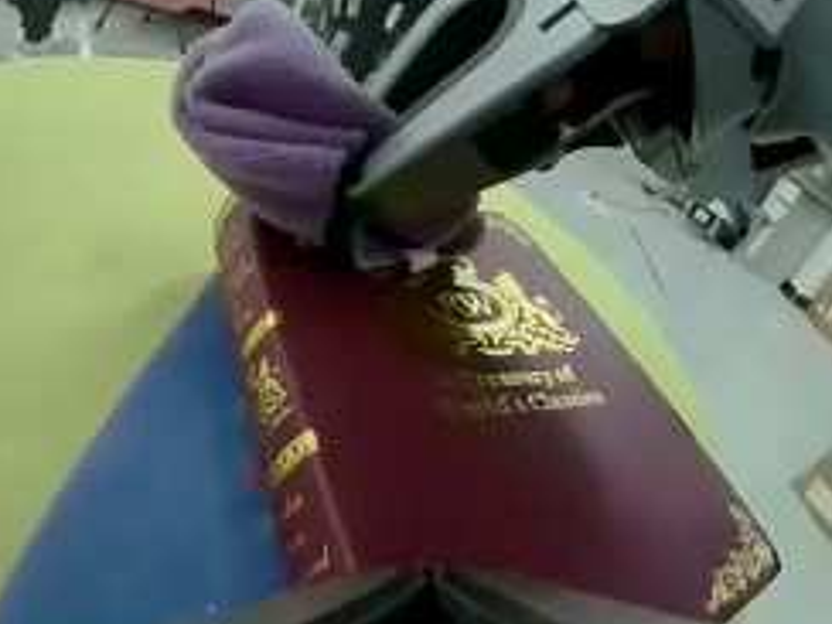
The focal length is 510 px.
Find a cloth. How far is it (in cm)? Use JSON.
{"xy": [277, 121], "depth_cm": 16.7}
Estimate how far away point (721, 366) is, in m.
2.230
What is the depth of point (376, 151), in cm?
17.5
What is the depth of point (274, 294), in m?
0.173
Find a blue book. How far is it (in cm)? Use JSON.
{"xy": [148, 533], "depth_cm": 13.2}
